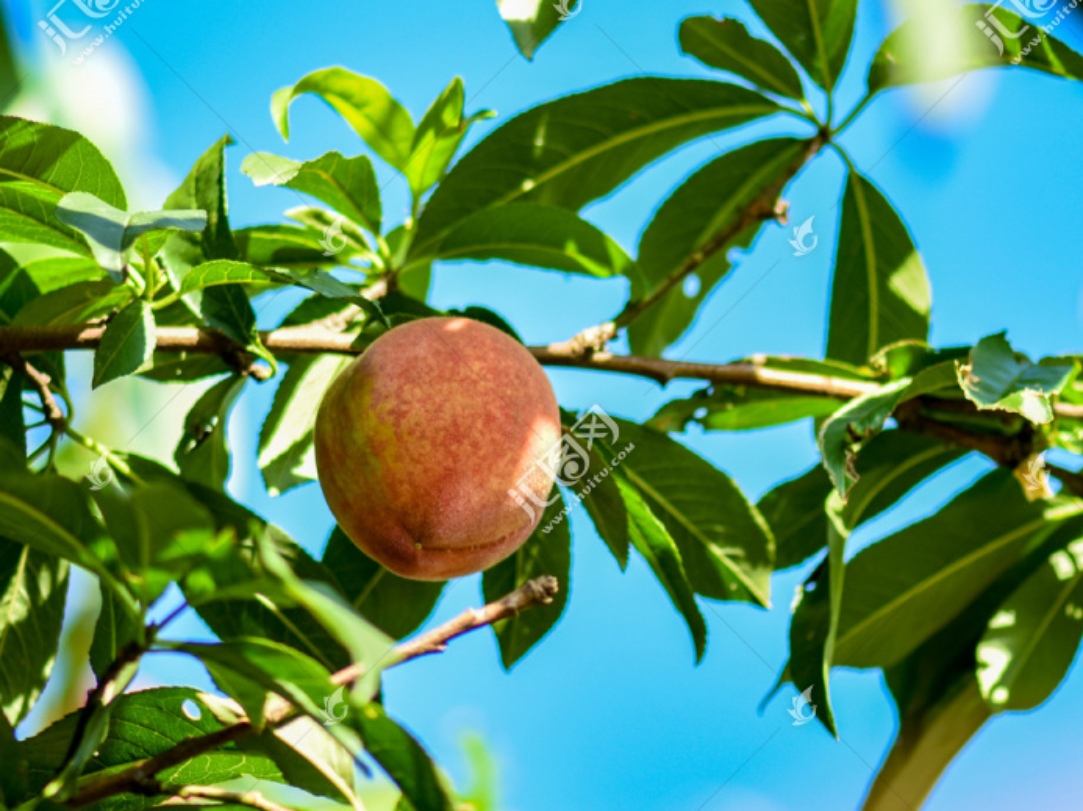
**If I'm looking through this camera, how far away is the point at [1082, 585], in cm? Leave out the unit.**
45.4

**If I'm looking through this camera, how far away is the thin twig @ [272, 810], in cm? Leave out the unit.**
33.1

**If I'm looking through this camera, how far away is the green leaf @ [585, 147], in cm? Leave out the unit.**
44.5

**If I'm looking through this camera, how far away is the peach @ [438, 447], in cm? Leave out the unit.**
34.4

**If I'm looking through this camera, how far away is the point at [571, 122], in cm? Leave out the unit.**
43.8

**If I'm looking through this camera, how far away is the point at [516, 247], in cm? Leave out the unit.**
39.6

